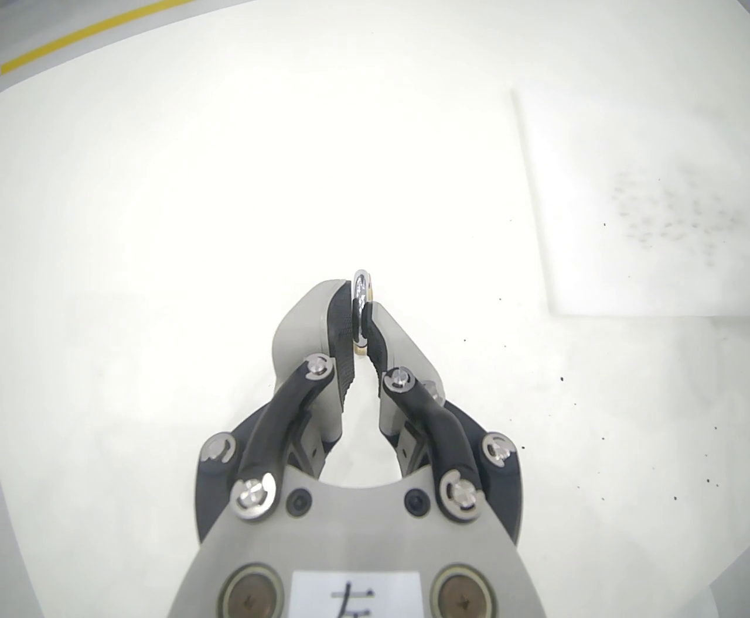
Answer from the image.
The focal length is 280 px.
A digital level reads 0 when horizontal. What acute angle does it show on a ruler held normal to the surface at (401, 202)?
90 degrees

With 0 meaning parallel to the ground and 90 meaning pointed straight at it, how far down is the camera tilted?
79 degrees

